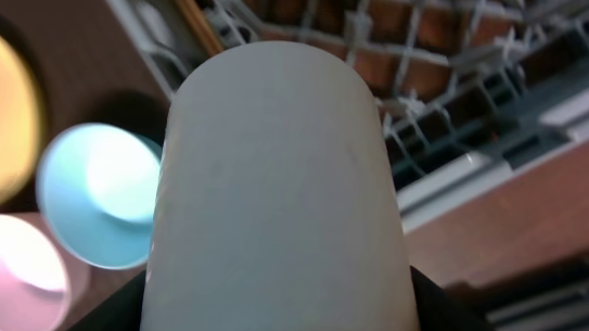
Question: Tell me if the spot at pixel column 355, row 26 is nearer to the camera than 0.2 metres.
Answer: no

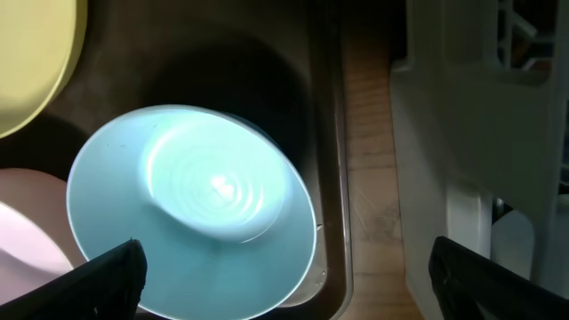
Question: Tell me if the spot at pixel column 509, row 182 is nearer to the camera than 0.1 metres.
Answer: yes

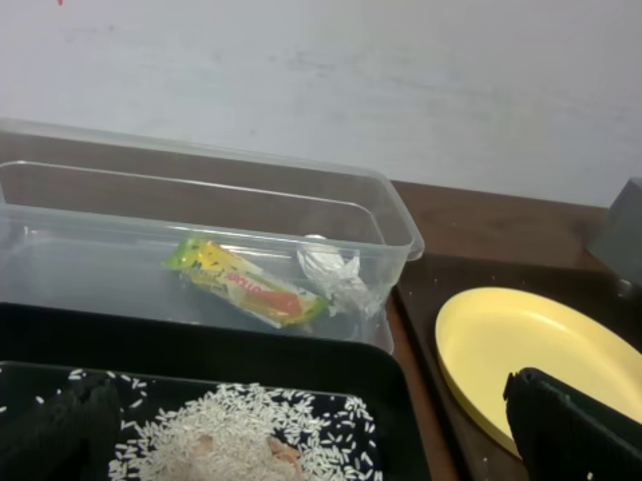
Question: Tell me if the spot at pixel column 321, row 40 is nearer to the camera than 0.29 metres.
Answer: no

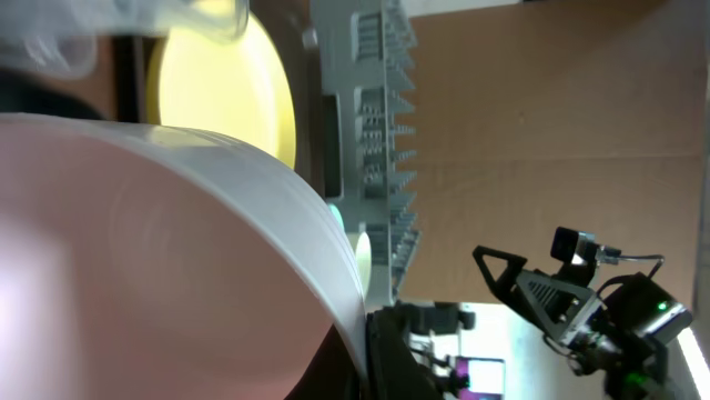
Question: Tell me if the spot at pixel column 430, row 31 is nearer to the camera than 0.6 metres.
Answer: no

